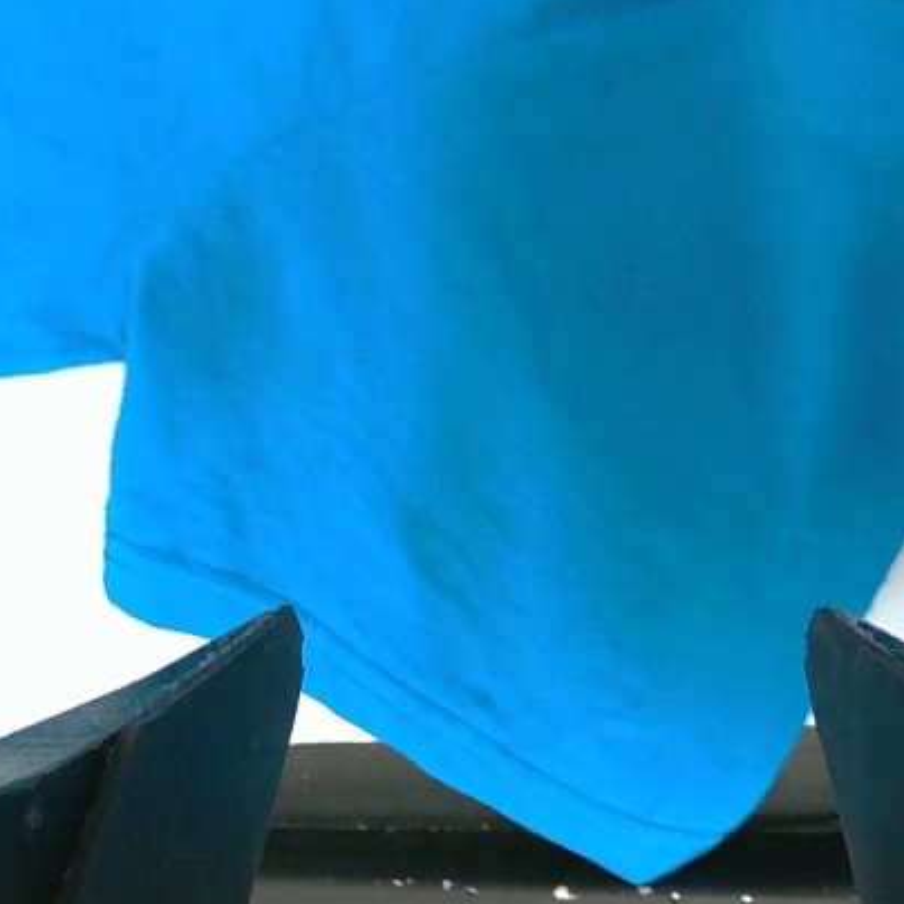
Q: Distance the end effector must still advance to draw level with the blue t-shirt seen at <558, 327>? Reply in plain English.
A: Close to 0.050 m.
